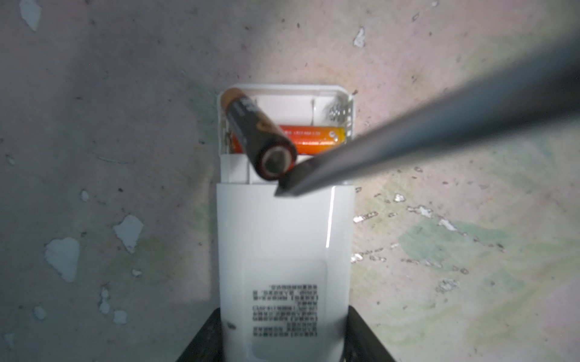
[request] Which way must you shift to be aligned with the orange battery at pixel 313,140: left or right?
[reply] right
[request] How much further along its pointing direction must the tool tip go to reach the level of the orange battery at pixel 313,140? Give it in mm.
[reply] 16 millimeters
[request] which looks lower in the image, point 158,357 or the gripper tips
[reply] point 158,357
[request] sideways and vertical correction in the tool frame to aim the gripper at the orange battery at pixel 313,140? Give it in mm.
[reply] right 13 millimeters, then up 71 millimeters
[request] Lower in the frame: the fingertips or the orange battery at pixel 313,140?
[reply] the fingertips
